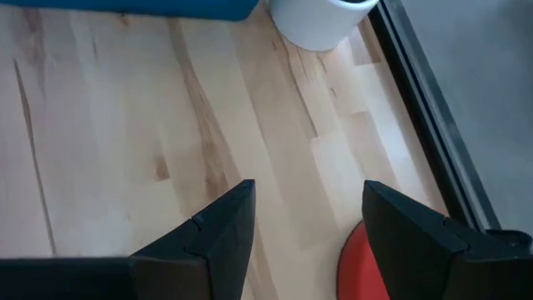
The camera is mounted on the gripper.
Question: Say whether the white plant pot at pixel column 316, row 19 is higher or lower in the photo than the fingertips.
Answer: Higher.

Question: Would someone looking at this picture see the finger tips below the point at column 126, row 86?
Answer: Yes.

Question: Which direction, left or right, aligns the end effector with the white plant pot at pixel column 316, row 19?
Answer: Right.

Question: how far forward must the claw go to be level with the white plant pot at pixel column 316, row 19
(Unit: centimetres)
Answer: About 22 cm.

